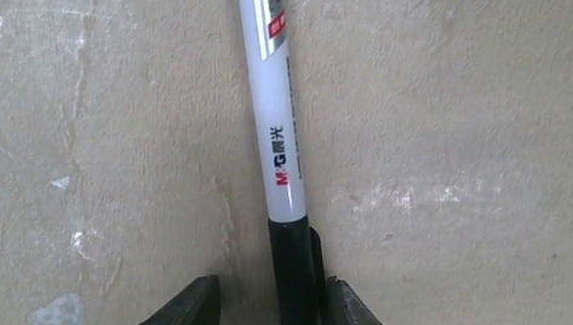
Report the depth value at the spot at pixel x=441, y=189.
5.8 in
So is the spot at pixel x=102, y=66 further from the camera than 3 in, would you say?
Yes
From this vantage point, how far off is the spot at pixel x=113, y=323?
5.9 in
